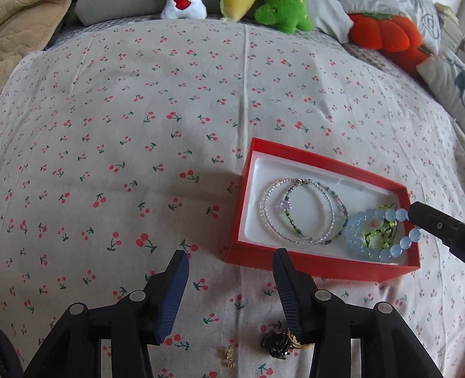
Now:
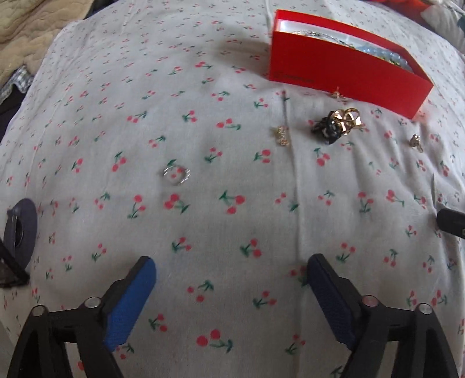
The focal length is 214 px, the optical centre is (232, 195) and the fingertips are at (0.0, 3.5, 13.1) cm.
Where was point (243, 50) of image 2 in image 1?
[199, 196]
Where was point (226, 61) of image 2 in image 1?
[175, 229]
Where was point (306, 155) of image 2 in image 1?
[250, 373]
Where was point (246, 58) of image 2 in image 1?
[201, 217]
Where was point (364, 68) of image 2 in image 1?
[337, 265]
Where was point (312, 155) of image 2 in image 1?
[256, 374]
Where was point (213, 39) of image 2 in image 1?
[163, 165]
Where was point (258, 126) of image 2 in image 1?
[207, 345]
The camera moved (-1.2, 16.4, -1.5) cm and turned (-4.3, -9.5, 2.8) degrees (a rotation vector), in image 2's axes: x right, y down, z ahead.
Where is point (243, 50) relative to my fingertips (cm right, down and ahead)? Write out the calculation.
Match in image 1: (199, 196)
Lens distortion: too large to triangulate
Estimated depth ≈ 21.9 cm
Right of the camera ≈ 1.3 cm
Down from the camera ≈ -17.8 cm
From the fingertips = (right, down, depth) − fingertips = (1.3, -17.8, 21.9) − (0.0, 3.5, 13.1) = (1.3, -21.3, 8.8) cm
If I closed now, would that point be between the fingertips? no
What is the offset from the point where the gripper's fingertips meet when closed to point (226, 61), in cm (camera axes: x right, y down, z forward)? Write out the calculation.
Match in image 1: (175, 229)
Lens distortion: too large to triangulate
Estimated depth ≈ 20.3 cm
Right of the camera ≈ -0.7 cm
Down from the camera ≈ -14.7 cm
From the fingertips = (right, down, depth) − fingertips = (-0.7, -14.7, 20.3) − (0.0, 3.5, 13.1) = (-0.7, -18.2, 7.2) cm
If I closed now, would that point be between the fingertips? no
